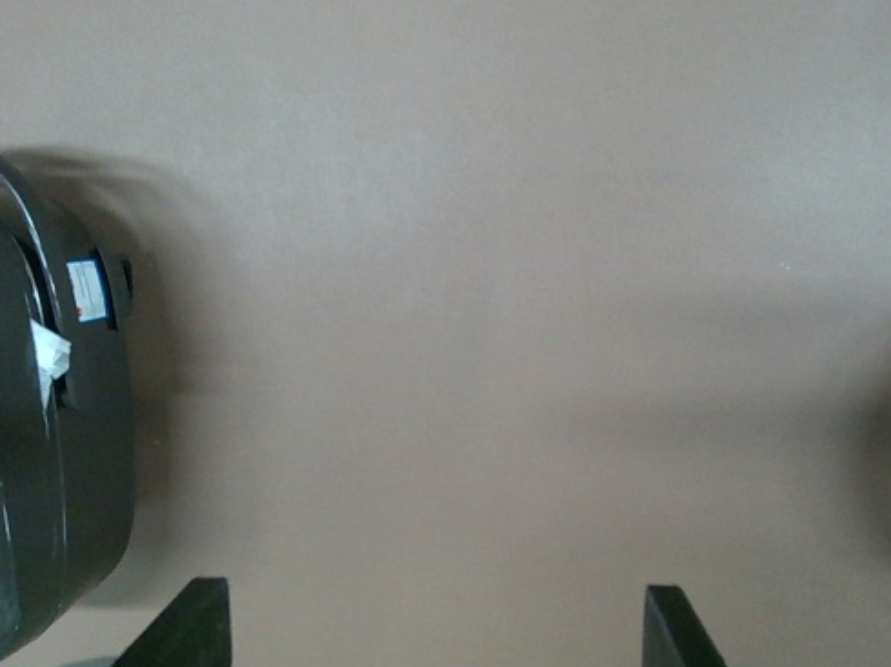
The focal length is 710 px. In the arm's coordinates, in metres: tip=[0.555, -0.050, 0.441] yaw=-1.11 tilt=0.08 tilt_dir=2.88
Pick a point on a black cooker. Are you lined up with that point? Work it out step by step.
Black cooker: at (4, 440)
Spot straight below the gripper: (496, 354)
Gap right in the picture ≈ -0.313 m
Gap up in the picture ≈ -0.027 m
Picture right, in the arm's axes = (cos(yaw), sin(yaw)) = (cos(-1.11), sin(-1.11)) = (0.445, -0.896)
Picture up, in the arm's axes = (-sin(yaw), cos(yaw)) = (0.896, 0.445)
Move = gap right · picture right + gap up · picture up = -0.313 · (0.445, -0.896) + (-0.027) · (0.896, 0.445) = (-0.163, 0.268) m
Target = tip + move = (0.555, -0.050) + (-0.163, 0.268) = (0.392, 0.218) m
Length of the move = √((-0.163)² + 0.268²) = 0.314 m
Lined up (within 0.02 m)? 0.314 ≥ 0.02, so no
